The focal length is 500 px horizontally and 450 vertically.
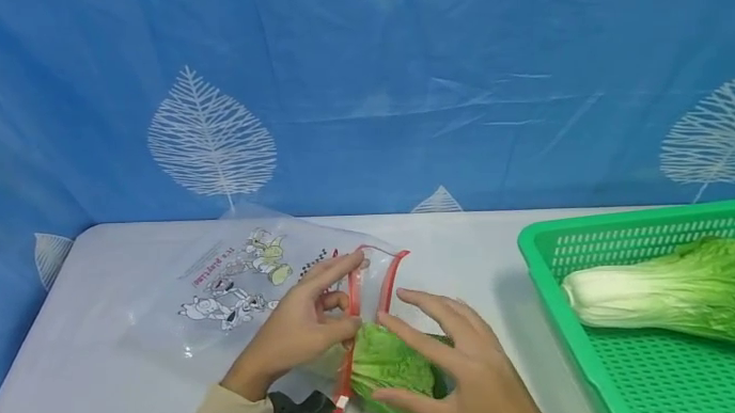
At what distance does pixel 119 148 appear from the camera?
61.6 centimetres

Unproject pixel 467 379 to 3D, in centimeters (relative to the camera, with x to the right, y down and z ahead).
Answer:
(7.9, 15.8, 42.6)

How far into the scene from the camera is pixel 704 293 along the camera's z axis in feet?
1.869

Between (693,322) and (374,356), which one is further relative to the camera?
(693,322)

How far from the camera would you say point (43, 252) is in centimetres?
64.0

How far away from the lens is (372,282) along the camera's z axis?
1.933 feet

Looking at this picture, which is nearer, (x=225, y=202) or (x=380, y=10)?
(x=380, y=10)

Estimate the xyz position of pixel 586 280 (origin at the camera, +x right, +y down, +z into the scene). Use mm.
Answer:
(223, 87, 572)

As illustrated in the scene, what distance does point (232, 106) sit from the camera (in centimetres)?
59.7

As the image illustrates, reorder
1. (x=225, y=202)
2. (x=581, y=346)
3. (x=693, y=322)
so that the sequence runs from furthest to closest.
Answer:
(x=225, y=202) > (x=693, y=322) > (x=581, y=346)

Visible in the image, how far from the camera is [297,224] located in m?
0.680

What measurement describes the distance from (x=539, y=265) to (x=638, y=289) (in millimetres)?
102

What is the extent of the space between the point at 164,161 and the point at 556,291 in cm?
49.0

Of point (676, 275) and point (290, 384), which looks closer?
point (290, 384)

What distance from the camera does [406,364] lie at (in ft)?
1.580

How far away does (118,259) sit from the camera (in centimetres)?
65.3

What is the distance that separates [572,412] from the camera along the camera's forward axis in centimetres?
53.6

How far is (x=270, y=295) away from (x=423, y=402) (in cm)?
22.1

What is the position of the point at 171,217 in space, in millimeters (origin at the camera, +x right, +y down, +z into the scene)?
(-296, 17, 721)

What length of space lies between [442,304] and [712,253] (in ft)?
0.998

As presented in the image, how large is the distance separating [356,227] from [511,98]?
255 mm

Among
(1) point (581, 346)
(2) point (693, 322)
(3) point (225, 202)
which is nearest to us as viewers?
(1) point (581, 346)

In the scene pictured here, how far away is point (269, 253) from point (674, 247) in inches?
17.44
